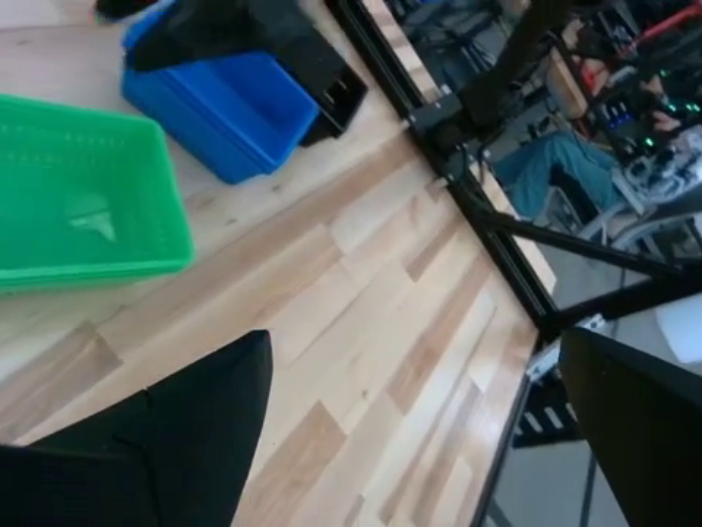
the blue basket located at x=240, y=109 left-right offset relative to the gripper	Left: 149 millimeters.
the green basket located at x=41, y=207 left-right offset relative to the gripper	Left: 246 millimeters.
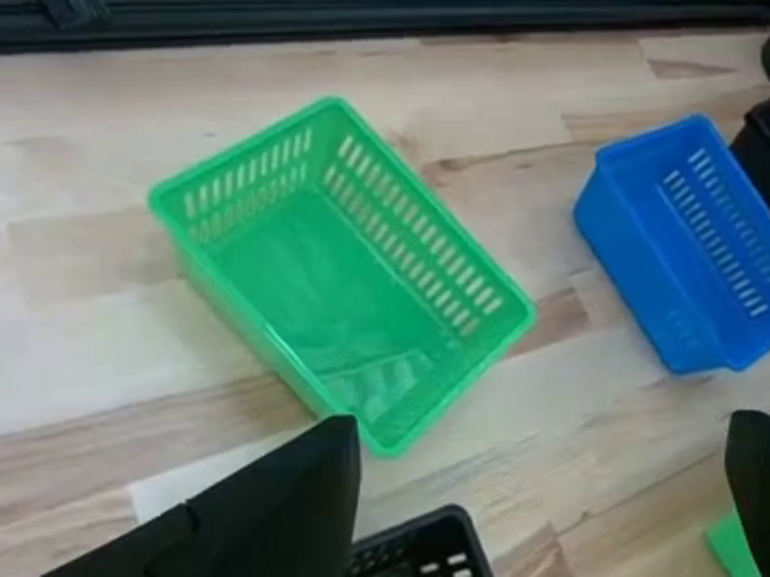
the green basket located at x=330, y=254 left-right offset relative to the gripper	Left: 91 millimeters.
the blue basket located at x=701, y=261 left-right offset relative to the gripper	Right: 146 millimeters.
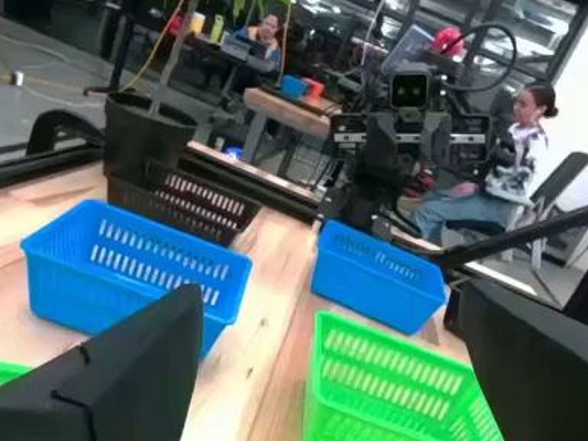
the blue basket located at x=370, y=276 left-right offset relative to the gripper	Right: 81 millimeters.
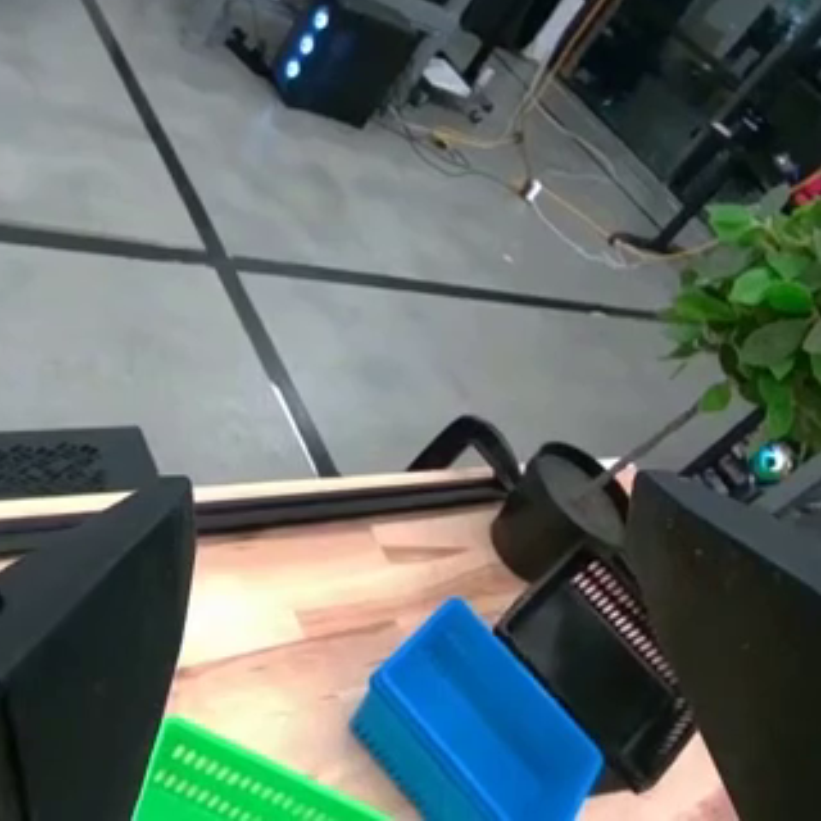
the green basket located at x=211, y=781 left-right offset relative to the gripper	Left: 80 millimeters.
